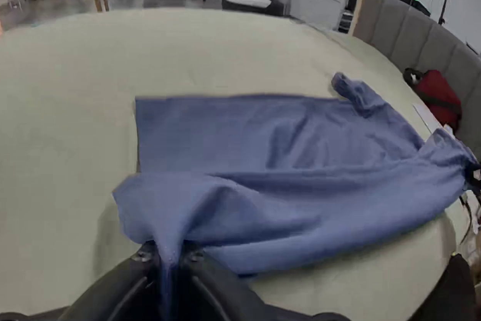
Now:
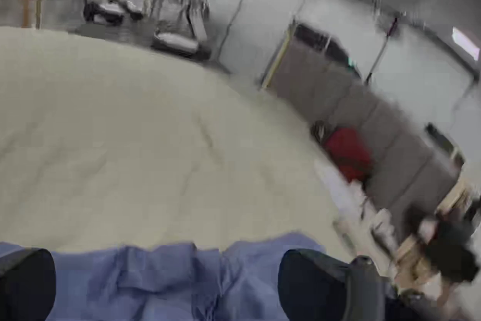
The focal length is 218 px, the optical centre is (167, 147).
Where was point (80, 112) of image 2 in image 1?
[230, 72]
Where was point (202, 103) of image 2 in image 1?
[314, 57]
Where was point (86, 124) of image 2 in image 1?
[242, 81]
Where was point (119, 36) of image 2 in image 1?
[186, 5]
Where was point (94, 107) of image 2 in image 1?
[238, 66]
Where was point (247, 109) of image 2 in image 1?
[348, 59]
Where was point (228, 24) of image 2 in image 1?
out of view
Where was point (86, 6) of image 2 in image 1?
out of view
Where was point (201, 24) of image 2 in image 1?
out of view
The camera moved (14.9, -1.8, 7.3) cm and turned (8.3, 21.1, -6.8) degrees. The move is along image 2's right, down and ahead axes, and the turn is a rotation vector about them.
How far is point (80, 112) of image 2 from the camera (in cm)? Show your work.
Match in image 1: (230, 72)
Lens distortion: too large to triangulate
Depth by eye ≈ 40.2 cm
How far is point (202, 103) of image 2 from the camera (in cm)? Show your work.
Match in image 1: (314, 57)
Lens distortion: too large to triangulate
Depth by eye ≈ 65.3 cm
